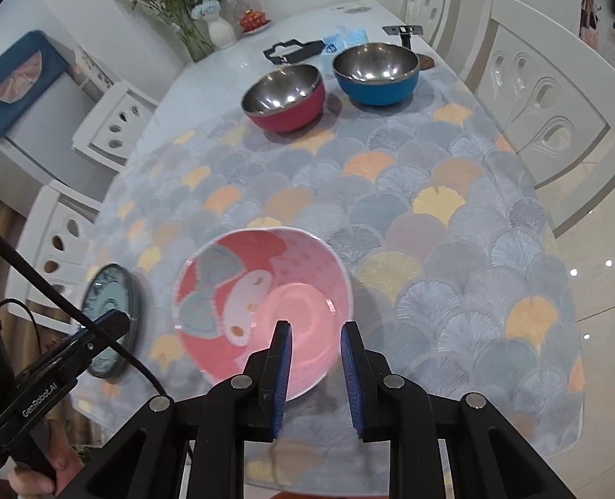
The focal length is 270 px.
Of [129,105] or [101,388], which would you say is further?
[129,105]

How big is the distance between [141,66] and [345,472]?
4.067 ft

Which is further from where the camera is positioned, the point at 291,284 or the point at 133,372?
the point at 133,372

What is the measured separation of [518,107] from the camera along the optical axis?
0.901 ft

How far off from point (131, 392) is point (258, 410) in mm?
334

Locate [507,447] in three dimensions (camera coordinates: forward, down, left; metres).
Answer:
(0.041, 0.051, -0.053)

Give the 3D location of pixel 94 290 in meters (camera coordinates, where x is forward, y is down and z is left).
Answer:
(0.348, 0.065, 0.362)

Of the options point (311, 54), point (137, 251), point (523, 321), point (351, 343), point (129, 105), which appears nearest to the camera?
point (351, 343)

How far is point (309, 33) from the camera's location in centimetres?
59.3

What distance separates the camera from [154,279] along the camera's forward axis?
0.333m

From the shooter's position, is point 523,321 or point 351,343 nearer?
point 351,343

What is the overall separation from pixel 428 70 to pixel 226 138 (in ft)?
1.178

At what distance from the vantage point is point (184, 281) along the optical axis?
0.211 m

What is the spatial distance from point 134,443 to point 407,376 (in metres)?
0.199

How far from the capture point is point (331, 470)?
0.579 ft

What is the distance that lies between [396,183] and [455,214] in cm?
7.1

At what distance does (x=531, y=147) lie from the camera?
26.5cm

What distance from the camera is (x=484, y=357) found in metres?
0.174

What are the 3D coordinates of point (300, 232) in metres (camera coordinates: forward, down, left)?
(0.207, -0.013, 0.006)

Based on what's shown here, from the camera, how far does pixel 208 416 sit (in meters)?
0.060

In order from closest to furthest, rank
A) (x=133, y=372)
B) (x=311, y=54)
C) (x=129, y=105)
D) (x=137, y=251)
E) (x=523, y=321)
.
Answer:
1. (x=523, y=321)
2. (x=133, y=372)
3. (x=137, y=251)
4. (x=311, y=54)
5. (x=129, y=105)

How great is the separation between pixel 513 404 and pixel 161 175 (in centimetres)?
59.8

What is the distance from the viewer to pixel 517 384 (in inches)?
5.97
